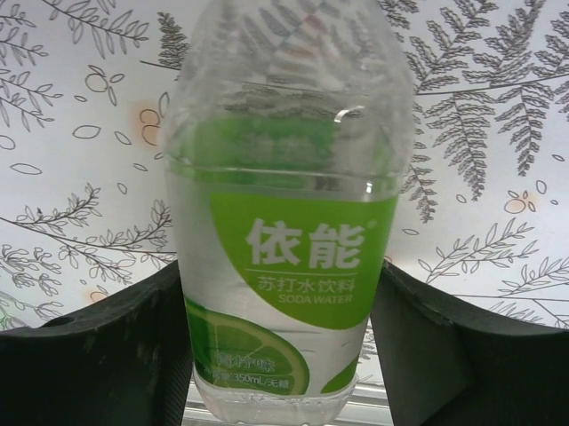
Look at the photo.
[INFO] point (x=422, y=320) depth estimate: 79 millimeters
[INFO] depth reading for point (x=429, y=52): 108 millimeters
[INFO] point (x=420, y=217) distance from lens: 140 millimeters
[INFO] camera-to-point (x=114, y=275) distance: 161 millimeters
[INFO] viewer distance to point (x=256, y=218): 78 millimeters
